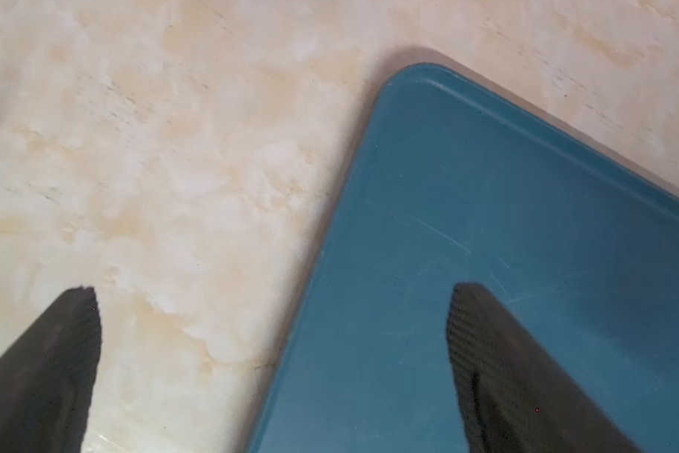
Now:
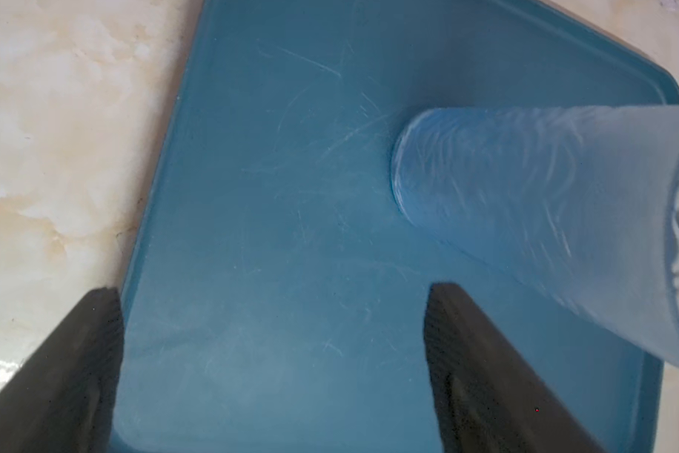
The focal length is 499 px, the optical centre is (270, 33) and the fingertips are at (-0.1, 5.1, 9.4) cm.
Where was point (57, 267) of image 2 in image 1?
[205, 386]
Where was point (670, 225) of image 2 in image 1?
out of view
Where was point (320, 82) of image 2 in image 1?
[449, 255]
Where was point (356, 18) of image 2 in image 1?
[488, 197]
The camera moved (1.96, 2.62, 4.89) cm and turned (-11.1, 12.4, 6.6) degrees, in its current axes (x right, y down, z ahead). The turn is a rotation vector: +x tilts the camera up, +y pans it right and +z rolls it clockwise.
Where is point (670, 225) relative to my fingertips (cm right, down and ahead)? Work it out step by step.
Match in image 1: out of view, so can't triangulate
Depth by eye ≈ 14.5 cm
Right of the camera ≈ 11.7 cm
Down from the camera ≈ 5.3 cm
From the fingertips = (right, down, depth) − fingertips = (11.7, 5.3, 14.5) − (-0.1, 5.1, 9.4) = (11.8, 0.2, 5.1) cm
Between the fingers? no
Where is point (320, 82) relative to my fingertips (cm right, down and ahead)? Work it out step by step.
Match in image 1: (449, 255)
Lens distortion: small, but non-square pixels can throw off triangulation
Depth by eye ≈ 26.0 cm
Right of the camera ≈ 2.6 cm
Down from the camera ≈ 2.4 cm
From the fingertips = (right, down, depth) − fingertips = (2.6, 2.4, 26.0) − (-0.1, 5.1, 9.4) = (2.7, -2.7, 16.6) cm
Between the fingers? no
